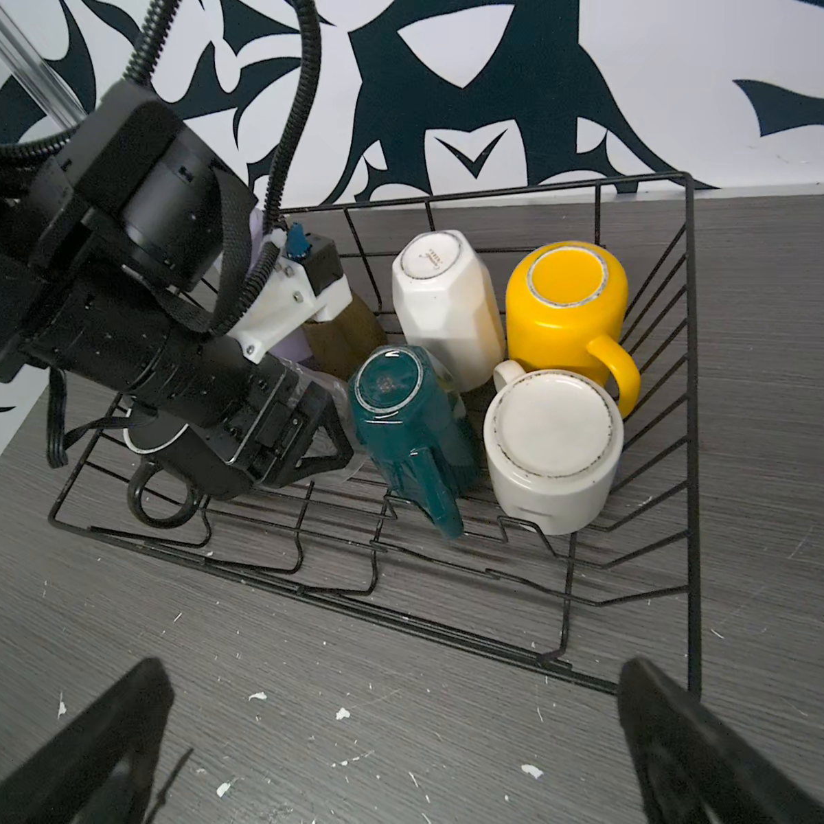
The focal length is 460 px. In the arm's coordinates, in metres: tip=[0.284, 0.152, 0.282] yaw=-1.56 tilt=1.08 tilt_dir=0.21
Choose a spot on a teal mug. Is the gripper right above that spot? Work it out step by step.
Teal mug: pixel (413, 427)
Going straight down, the gripper lands at: (528, 716)
Gap right in the image ≈ -0.034 m
Gap up in the image ≈ 0.144 m
Image right, in the arm's axes = (cos(yaw), sin(yaw)) = (cos(-1.56), sin(-1.56)) = (0.011, -1.000)
Image up, in the arm's axes = (-sin(yaw), cos(yaw)) = (1.000, 0.011)
Move = gap right · image right + gap up · image up = -0.034 · (0.011, -1.000) + 0.144 · (1.000, 0.011) = (0.144, 0.036) m
Target = tip + move = (0.284, 0.152) + (0.144, 0.036) = (0.428, 0.188) m
Length of the move = √(0.144² + 0.036²) = 0.148 m
Lined up (within 0.02 m)? 0.148 ≥ 0.02, so no
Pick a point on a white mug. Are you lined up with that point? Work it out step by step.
White mug: pixel (551, 419)
Going straight down, the gripper lands at: (528, 716)
Gap right in the image ≈ 0.049 m
Gap up in the image ≈ 0.144 m
Image right, in the arm's axes = (cos(yaw), sin(yaw)) = (cos(-1.56), sin(-1.56)) = (0.011, -1.000)
Image up, in the arm's axes = (-sin(yaw), cos(yaw)) = (1.000, 0.011)
Move = gap right · image right + gap up · image up = 0.049 · (0.011, -1.000) + 0.144 · (1.000, 0.011) = (0.145, -0.047) m
Target = tip + move = (0.284, 0.152) + (0.145, -0.047) = (0.429, 0.105) m
Length of the move = √(0.145² + (-0.047)²) = 0.152 m
Lined up (within 0.02 m)? 0.152 ≥ 0.02, so no
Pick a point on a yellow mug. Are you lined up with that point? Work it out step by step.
Yellow mug: pixel (569, 281)
Going straight down, the gripper lands at: (528, 716)
Gap right in the image ≈ 0.077 m
Gap up in the image ≈ 0.228 m
Image right, in the arm's axes = (cos(yaw), sin(yaw)) = (cos(-1.56), sin(-1.56)) = (0.011, -1.000)
Image up, in the arm's axes = (-sin(yaw), cos(yaw)) = (1.000, 0.011)
Move = gap right · image right + gap up · image up = 0.077 · (0.011, -1.000) + 0.228 · (1.000, 0.011) = (0.229, -0.074) m
Target = tip + move = (0.284, 0.152) + (0.229, -0.074) = (0.513, 0.078) m
Length of the move = √(0.229² + (-0.074)²) = 0.241 m
Lined up (within 0.02 m)? 0.241 ≥ 0.02, so no
